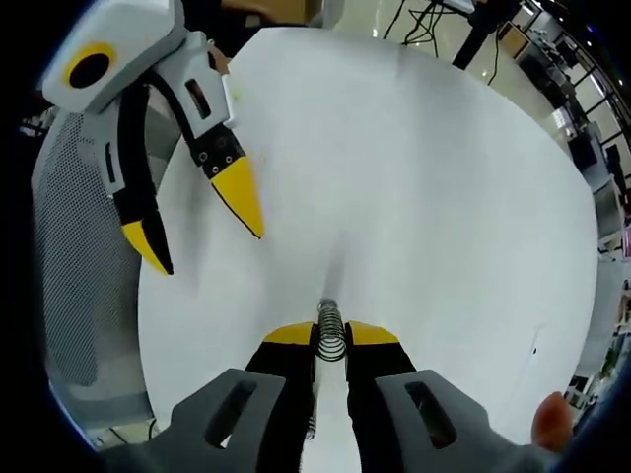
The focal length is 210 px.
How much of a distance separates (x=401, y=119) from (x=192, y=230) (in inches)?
9.79

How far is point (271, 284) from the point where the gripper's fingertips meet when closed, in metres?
0.066

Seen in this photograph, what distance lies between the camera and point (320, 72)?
20.8 centimetres

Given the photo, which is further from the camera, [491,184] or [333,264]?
[491,184]

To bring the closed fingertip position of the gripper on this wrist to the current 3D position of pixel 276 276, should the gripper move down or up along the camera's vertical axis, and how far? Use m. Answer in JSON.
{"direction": "up", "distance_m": 0.026}

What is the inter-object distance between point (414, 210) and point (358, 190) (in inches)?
2.23

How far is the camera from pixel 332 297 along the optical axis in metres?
0.168

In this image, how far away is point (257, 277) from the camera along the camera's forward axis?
16.8 centimetres

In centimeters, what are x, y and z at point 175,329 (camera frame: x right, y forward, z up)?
(-14.9, 15.5, -9.7)

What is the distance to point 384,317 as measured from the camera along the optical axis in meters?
0.167

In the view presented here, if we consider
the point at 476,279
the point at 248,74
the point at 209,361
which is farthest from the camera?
the point at 248,74

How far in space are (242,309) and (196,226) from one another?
0.089 metres

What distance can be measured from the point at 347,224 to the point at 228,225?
10.6 cm

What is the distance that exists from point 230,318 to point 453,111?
1.169 feet

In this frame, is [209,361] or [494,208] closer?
[209,361]

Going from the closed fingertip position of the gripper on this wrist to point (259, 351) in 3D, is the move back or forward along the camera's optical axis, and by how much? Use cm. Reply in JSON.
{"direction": "back", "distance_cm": 5.1}

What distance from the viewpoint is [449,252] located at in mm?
178

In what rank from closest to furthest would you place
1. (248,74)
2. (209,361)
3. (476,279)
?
1. (209,361)
2. (476,279)
3. (248,74)

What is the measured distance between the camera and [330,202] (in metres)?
0.181

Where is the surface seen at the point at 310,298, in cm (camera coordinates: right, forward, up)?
(-1.1, 16.7, -5.3)

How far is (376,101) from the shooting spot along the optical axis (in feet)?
0.665

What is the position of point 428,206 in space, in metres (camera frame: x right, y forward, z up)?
(0.102, 0.184, 0.026)

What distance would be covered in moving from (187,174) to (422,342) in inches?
11.37

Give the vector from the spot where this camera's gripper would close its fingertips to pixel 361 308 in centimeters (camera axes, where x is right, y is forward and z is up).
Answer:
(2.8, 4.2, -0.2)

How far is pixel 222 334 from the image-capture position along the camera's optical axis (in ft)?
0.519

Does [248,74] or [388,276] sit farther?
[248,74]

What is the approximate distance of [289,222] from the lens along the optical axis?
17.7 centimetres
